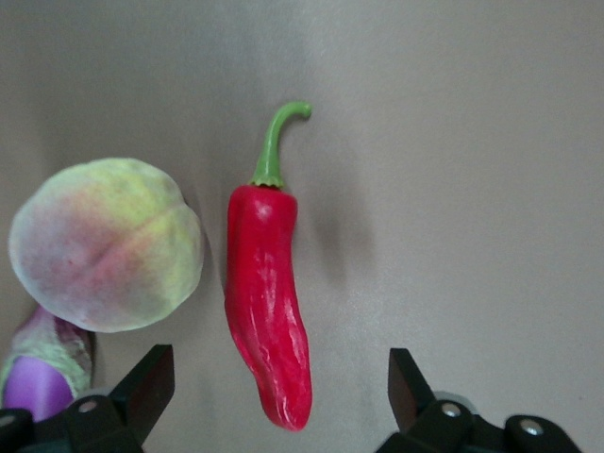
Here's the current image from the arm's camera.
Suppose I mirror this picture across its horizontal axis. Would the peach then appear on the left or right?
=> Left.
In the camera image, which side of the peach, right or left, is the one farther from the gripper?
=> Left.
